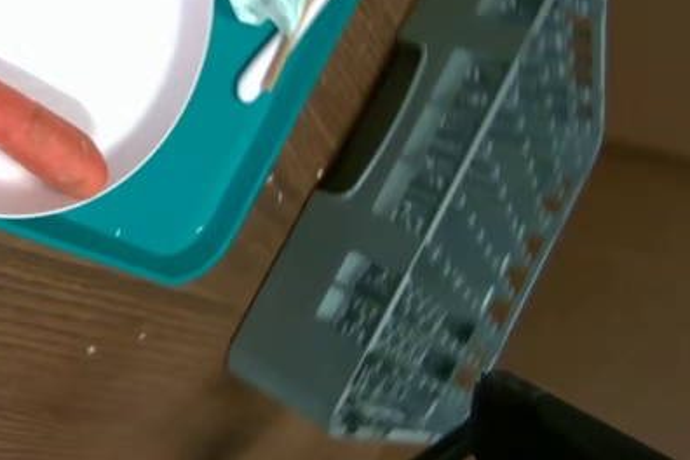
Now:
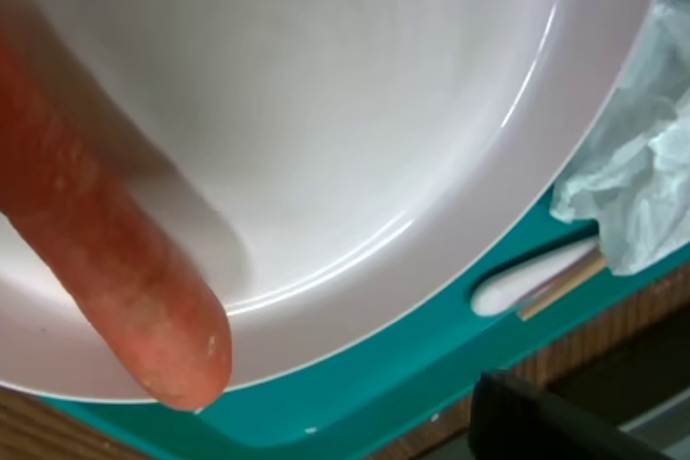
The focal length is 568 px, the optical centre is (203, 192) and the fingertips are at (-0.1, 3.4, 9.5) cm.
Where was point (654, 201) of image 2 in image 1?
out of view
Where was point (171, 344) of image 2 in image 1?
[61, 147]
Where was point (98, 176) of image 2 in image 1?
out of view
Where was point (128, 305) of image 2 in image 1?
[29, 133]
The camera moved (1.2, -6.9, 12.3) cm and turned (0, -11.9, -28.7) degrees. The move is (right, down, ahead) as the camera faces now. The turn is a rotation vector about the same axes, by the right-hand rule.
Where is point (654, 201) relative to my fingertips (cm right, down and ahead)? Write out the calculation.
Same point in image 1: out of view, so can't triangulate
Depth by eye ≈ 18.3 cm
Right of the camera ≈ 14.7 cm
Down from the camera ≈ 0.3 cm
Offset = (right, down, depth) − fingertips = (14.7, 0.3, 18.3) − (-0.1, 3.4, 9.5) = (14.8, -3.1, 8.8) cm
Between the fingers? no
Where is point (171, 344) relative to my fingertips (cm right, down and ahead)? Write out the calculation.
Same point in image 1: (61, 147)
Lens distortion: small
With the camera's turn undone = (61, 147) rotated by (0, 11.9, 28.7) degrees = (215, 116)
Shift in y = 116 − 344 = -228 px
Pixels from centre = 116 − 192 = -76 px
Depth = (focal length × move down − pixels from centre × move ahead) / shift = (568 × (-6.9) − (-76) × 12.3) / (-228) = (-3919.2 − (-934.8)) / (-228) = -2984.4 / (-228) = 13.1 cm
Right of the camera = (x − centre x) × depth / focal length = (171 − 203) × 13.1 / 568 = -0.7 cm
Down from the camera = (y − centre y) × depth / focal length = (344 − 192) × 13.1 / 568 = 3.5 cm
Offset = (right, down, depth) − fingertips = (-0.7, 3.5, 13.1) − (-0.1, 3.4, 9.5) = (-0.6, 0.1, 3.6) cm
Between the fingers? no
